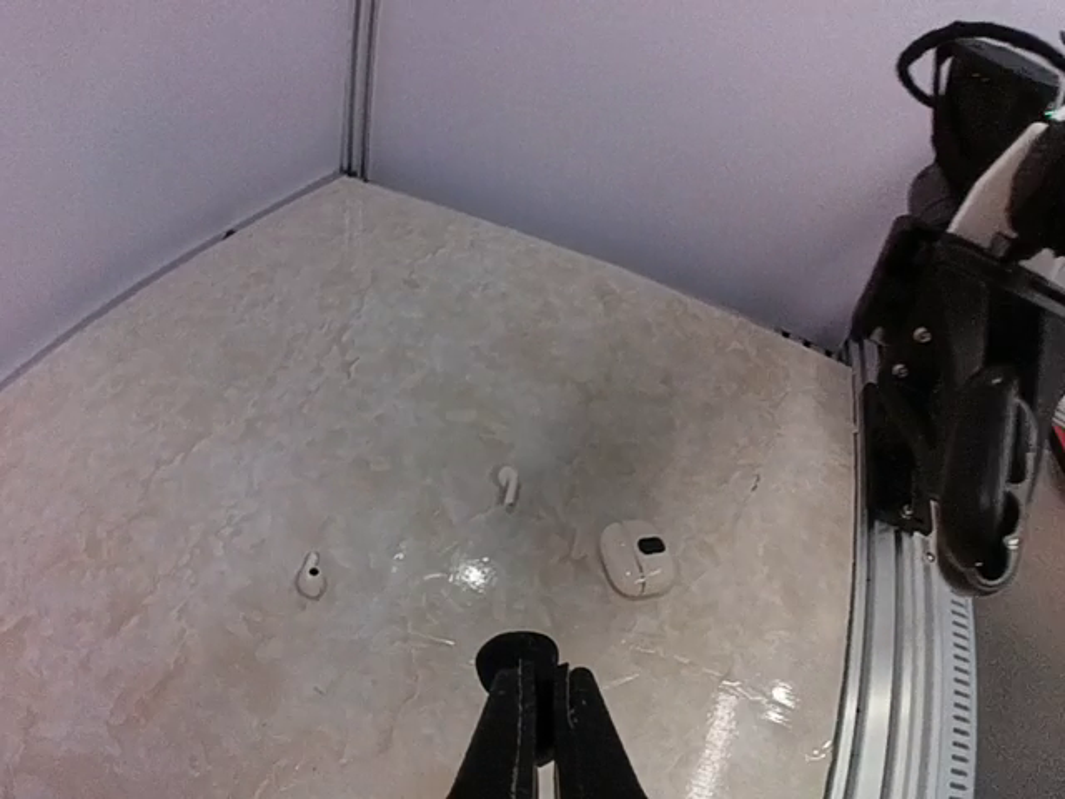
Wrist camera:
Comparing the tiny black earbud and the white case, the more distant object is the white case.
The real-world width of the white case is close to 43 millimetres.
